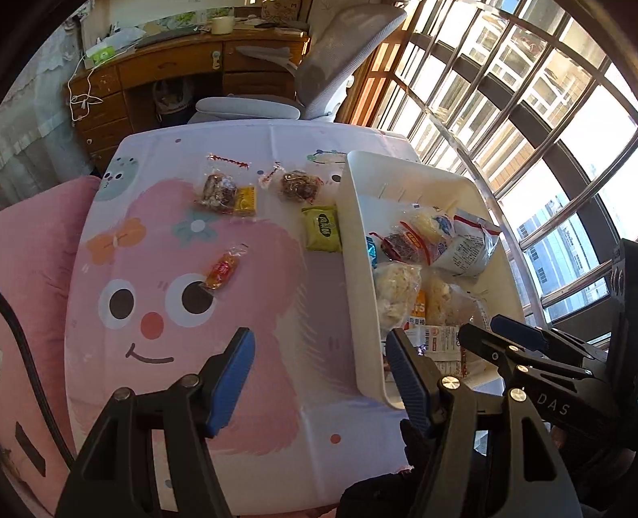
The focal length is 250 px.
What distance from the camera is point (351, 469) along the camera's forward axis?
211mm

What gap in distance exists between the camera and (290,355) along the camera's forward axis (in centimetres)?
26.5

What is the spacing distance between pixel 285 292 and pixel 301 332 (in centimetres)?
5.2

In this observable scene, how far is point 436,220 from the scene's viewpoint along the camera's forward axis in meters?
0.35

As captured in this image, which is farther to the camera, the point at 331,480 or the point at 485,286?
the point at 485,286

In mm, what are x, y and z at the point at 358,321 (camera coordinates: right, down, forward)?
(43, 68, 263)

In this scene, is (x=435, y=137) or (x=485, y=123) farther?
(x=435, y=137)

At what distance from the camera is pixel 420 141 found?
63.1 cm

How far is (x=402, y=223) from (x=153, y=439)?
468 millimetres

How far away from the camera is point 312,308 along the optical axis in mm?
296

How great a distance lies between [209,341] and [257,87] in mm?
1074

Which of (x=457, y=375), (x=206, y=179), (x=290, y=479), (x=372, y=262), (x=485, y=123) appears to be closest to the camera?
(x=290, y=479)

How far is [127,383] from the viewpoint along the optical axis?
202mm

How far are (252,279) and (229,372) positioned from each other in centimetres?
22.0

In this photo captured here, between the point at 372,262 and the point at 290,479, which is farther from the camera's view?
the point at 372,262

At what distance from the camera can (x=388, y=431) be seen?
240 mm

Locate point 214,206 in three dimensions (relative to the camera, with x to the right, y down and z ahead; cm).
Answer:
(-14.4, -7.3, 31.8)

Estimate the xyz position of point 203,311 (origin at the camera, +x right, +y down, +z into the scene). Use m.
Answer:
(-0.135, 0.061, 0.266)

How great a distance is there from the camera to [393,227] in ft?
1.24

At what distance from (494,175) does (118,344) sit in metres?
0.71

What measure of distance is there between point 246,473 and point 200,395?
0.23 meters

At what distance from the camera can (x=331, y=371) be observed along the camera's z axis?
0.870 feet

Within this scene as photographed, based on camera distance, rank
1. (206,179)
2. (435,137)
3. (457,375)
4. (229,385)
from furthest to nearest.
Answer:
(435,137), (206,179), (457,375), (229,385)
